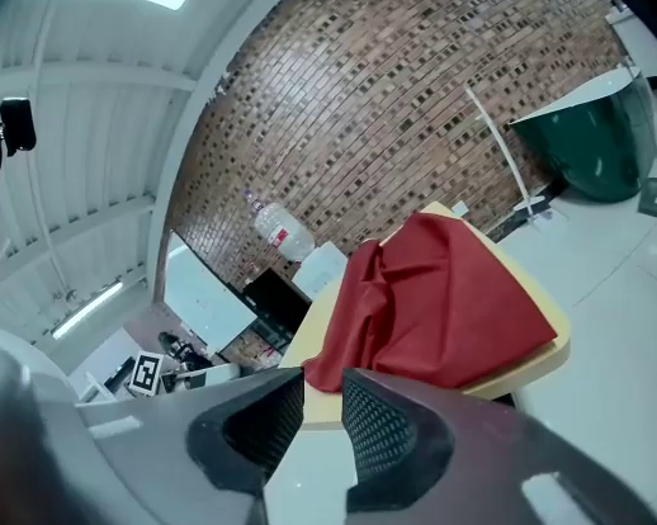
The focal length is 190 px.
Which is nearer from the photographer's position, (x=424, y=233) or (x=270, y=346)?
(x=424, y=233)

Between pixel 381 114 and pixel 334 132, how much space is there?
33.1 cm

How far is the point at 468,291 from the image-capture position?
0.566ft

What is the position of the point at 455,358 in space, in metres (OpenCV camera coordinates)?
(0.117, 0.085, 0.144)

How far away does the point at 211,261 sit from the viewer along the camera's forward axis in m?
2.024

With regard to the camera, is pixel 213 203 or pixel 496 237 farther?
pixel 213 203

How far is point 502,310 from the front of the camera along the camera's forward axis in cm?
13.6

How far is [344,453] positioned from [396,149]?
1451 millimetres

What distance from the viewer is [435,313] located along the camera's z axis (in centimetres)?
22.2

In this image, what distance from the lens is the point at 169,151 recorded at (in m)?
1.534

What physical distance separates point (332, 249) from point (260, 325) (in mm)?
943

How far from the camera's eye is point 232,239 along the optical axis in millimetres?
1801

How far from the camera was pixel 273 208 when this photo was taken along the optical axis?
1.261 metres

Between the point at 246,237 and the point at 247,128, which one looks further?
the point at 246,237

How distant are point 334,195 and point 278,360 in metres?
1.661

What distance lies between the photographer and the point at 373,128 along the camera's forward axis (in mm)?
1117

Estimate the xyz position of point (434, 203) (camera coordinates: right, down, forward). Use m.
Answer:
(0.352, -0.200, 0.585)
